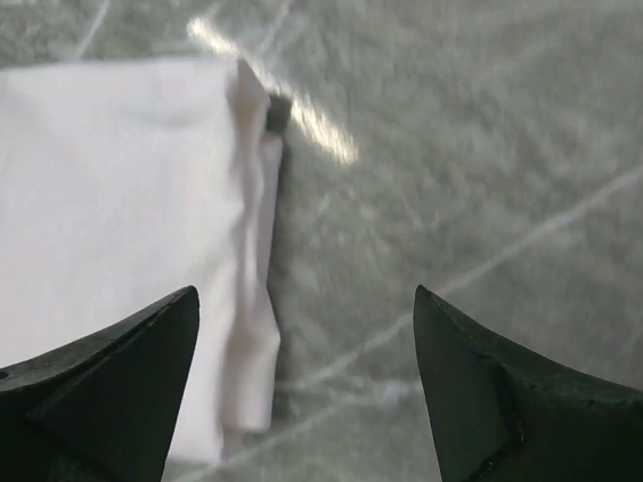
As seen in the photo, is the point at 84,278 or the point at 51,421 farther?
the point at 84,278

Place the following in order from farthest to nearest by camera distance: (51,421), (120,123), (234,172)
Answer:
(120,123), (234,172), (51,421)

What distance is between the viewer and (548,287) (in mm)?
222

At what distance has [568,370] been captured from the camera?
8.1 centimetres

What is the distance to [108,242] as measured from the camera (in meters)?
0.238

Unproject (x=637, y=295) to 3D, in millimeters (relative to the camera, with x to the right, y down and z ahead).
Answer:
(153, 26, 215)

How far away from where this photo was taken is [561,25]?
0.700ft

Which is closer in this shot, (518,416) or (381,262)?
(518,416)

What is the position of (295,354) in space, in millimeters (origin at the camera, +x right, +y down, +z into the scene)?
(-14, 63, 250)

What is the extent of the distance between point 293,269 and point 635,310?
171mm

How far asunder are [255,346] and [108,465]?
157mm

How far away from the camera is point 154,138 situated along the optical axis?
228 mm

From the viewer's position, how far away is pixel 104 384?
8.6 centimetres

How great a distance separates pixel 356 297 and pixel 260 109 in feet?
0.360

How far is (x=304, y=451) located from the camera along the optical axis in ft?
0.829

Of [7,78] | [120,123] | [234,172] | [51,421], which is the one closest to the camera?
[51,421]

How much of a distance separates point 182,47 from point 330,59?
0.084m

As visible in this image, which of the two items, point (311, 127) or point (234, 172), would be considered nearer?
point (234, 172)

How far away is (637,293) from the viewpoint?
21.5cm

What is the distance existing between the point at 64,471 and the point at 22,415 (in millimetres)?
17

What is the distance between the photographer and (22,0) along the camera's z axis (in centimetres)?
26.8

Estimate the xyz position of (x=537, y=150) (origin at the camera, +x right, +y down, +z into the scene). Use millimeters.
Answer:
(106, -44, 219)
